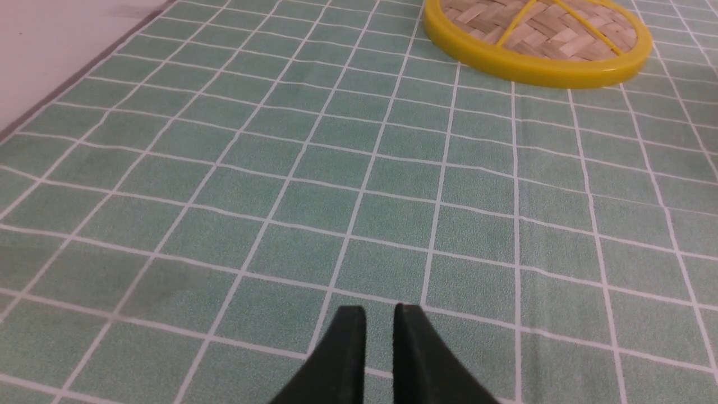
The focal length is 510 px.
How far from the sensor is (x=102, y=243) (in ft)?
0.911

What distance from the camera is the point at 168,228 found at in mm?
288

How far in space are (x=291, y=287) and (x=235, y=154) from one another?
0.393ft

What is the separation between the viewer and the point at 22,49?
423mm

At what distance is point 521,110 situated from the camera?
0.403 metres

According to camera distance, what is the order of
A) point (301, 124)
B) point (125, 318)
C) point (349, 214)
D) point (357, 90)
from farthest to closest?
point (357, 90) → point (301, 124) → point (349, 214) → point (125, 318)

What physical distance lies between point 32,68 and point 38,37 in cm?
4.8

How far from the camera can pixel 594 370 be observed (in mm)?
241

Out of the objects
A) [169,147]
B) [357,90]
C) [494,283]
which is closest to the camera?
[494,283]

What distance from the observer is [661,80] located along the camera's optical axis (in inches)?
18.00

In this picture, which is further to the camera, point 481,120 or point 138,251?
point 481,120

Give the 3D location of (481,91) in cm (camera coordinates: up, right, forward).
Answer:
(9.7, 9.9, 42.0)

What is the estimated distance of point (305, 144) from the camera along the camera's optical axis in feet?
1.156

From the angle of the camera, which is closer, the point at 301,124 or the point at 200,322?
the point at 200,322

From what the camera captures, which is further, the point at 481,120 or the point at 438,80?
the point at 438,80

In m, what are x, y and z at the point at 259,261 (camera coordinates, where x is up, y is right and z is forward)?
(-0.029, -0.055, 0.274)

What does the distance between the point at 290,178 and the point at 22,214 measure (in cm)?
15.3

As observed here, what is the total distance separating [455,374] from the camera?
0.085 meters

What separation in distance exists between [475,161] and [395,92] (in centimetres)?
9.9

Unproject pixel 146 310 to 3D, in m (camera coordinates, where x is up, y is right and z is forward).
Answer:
(-0.050, -0.105, 0.248)

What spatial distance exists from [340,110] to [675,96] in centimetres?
29.1

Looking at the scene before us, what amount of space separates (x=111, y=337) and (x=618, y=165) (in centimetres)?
33.3

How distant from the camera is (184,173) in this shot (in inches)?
12.70
